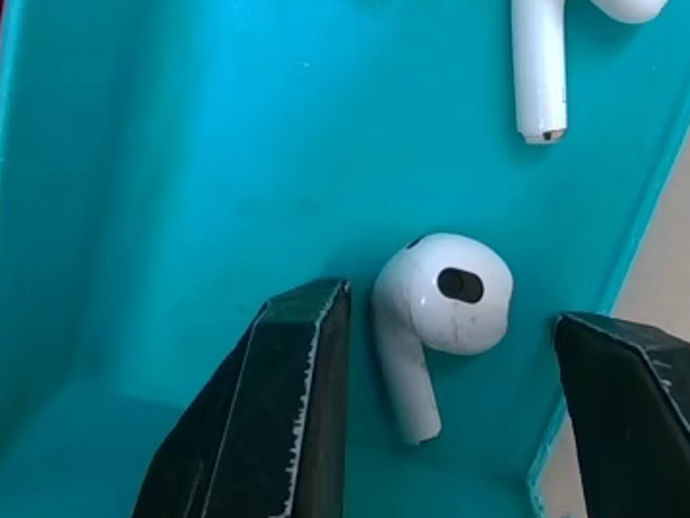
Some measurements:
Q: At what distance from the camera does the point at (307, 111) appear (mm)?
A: Depth: 101 millimetres.
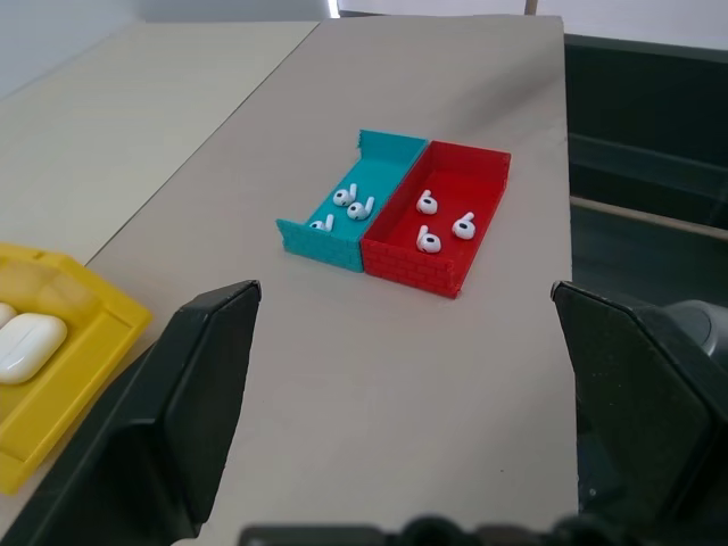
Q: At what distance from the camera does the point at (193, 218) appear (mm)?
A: Depth: 404 millimetres.
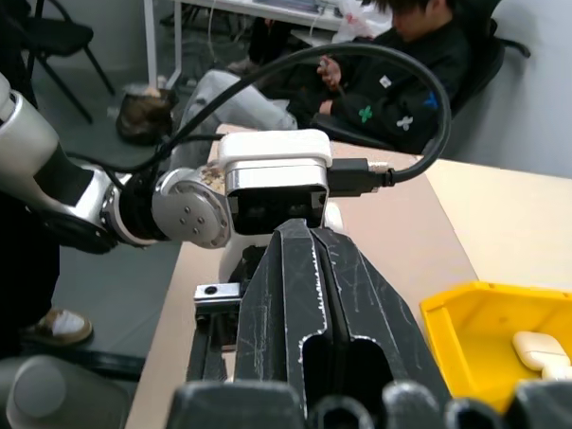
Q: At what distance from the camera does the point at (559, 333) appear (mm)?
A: Depth: 397 millimetres.
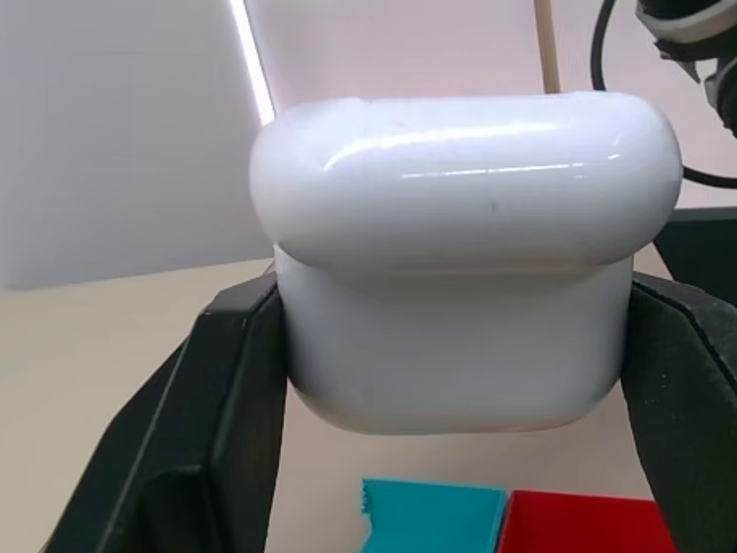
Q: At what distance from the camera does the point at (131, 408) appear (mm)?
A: Depth: 68 millimetres.
